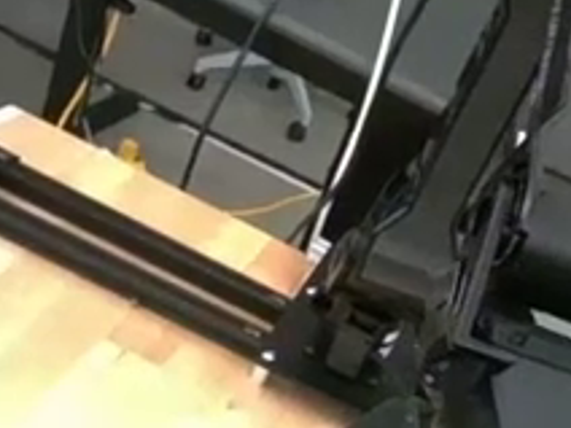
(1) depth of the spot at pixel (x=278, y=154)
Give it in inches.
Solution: 113.1 in
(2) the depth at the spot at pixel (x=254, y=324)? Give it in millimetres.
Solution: 731 mm
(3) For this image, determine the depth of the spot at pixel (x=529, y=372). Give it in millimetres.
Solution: 328 mm
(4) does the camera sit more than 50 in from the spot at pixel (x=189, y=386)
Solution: No
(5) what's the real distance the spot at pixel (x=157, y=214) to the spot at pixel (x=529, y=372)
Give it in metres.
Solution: 0.547 m
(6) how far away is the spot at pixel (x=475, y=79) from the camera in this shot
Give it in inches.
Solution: 21.8 in
